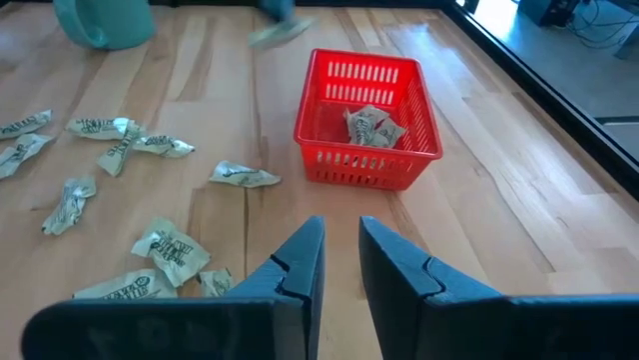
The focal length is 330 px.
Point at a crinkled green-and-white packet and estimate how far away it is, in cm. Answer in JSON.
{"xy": [163, 145], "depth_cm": 29.6}
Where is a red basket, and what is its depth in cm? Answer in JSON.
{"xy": [353, 80], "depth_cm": 35.5}
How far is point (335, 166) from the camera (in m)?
0.26
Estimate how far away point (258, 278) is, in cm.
6.5
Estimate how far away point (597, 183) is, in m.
0.31
